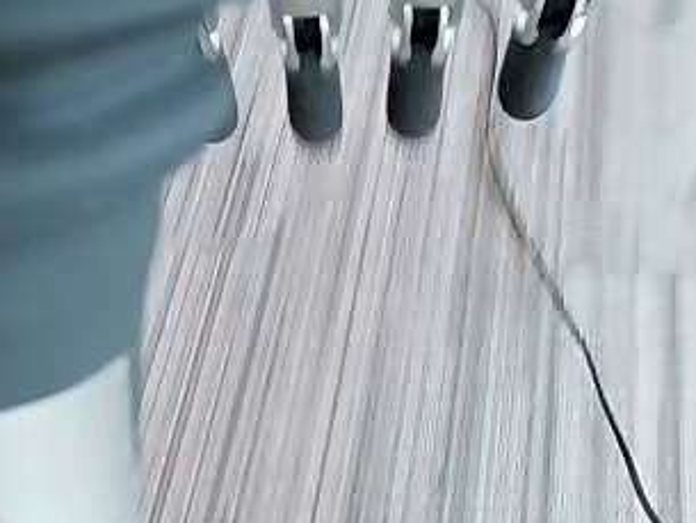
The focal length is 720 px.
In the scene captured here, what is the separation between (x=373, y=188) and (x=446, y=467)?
279 mm

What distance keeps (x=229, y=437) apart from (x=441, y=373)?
0.644 ft

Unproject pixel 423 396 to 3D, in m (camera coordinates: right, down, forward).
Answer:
(0.065, 0.117, 0.634)

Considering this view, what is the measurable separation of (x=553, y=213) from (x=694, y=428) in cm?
22.0

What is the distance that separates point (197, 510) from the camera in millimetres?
603

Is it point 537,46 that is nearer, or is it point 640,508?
point 537,46

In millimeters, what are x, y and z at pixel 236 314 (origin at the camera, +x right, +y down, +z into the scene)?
(-107, 50, 681)

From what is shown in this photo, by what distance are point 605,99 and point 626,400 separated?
12.29 inches

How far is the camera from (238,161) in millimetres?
753

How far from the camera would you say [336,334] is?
665 mm

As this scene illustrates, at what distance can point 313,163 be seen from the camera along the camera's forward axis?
745 millimetres

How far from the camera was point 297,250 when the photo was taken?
2.312 ft

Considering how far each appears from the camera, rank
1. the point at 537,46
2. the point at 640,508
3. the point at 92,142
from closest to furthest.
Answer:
1. the point at 92,142
2. the point at 537,46
3. the point at 640,508

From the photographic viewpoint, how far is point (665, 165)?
0.72 meters

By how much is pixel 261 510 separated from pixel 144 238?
1.869ft

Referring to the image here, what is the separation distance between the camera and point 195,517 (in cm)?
60.1

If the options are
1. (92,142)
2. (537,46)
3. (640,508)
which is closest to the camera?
(92,142)

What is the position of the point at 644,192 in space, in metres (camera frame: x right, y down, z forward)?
(0.276, -0.064, 0.708)

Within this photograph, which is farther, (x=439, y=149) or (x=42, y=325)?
(x=439, y=149)

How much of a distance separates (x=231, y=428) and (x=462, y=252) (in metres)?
0.27

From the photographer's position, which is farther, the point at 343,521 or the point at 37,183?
the point at 343,521

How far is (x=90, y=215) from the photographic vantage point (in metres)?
0.06

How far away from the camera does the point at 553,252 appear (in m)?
0.69
